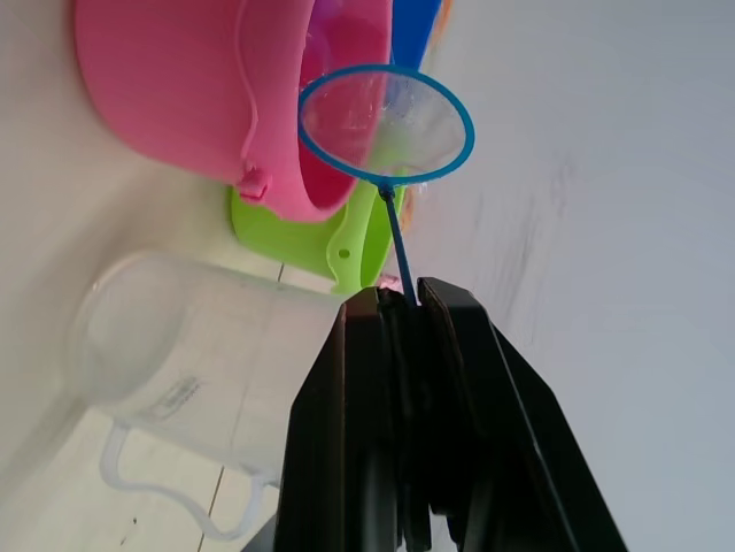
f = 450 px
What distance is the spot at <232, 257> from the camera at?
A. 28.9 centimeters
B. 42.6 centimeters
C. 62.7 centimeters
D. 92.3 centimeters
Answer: A
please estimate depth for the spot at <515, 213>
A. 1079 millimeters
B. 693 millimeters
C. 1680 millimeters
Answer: B
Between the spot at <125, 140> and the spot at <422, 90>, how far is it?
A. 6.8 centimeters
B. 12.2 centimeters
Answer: B
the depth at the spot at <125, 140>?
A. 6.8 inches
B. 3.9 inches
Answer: A
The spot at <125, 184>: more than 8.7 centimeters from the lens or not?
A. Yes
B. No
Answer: A
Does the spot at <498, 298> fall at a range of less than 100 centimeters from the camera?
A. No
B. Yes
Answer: B
